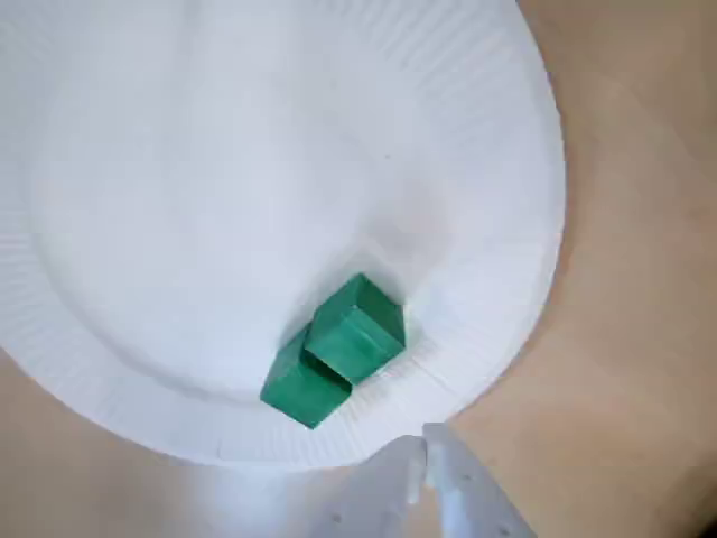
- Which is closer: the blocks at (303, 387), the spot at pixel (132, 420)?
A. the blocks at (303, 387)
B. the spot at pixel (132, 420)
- A. the blocks at (303, 387)
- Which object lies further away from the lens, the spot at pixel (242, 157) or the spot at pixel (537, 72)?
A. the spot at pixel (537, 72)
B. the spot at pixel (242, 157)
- B. the spot at pixel (242, 157)
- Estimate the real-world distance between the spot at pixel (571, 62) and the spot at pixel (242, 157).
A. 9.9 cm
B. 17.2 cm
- A. 9.9 cm
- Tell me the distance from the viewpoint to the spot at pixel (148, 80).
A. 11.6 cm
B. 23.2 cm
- A. 11.6 cm
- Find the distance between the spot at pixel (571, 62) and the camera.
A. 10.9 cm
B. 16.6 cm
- A. 10.9 cm
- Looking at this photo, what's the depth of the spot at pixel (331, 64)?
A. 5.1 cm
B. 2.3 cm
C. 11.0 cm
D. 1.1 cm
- C. 11.0 cm
